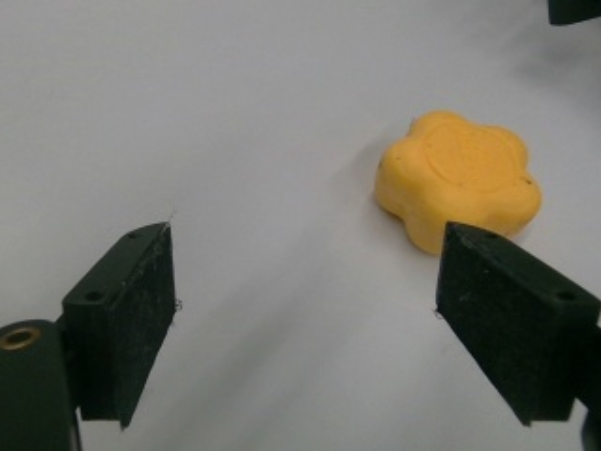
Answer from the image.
Operator: Estimate the distance that separates the orange block at (x=459, y=179) and the surface at (x=171, y=76). I need it in millimetres. Reply in plain English.
Robot: About 170 mm.
Operator: Estimate the distance that separates the surface at (x=83, y=388) and the surface at (x=547, y=305). I need it in millimetres. Reply in plain English.
Robot: About 80 mm.
Operator: Estimate the distance that separates the surface at (x=92, y=130) and the surface at (x=117, y=109). I need it in millimetres. Reply in plain English.
Robot: About 19 mm.
Operator: Estimate the distance that separates the surface at (x=235, y=305) and the surface at (x=190, y=389). I need it in millimetres. Reply in plain English.
Robot: About 36 mm.
Operator: Tell me how far into the scene the orange block at (x=459, y=179) sits, measured from the camera. I need it in millimetres. Reply in plain English.
Robot: Maybe 167 mm.
Operator: Does the surface at (x=92, y=130) appear closer to the camera than the surface at (x=547, y=305) in this picture?
Robot: Nope.
Operator: So is the surface at (x=235, y=305) further from the camera than 200 mm, would you say?
Robot: Nope.
Operator: What's the depth of the surface at (x=171, y=76) in this frame in millimetres? Reply in plain English.
Robot: Close to 236 mm.
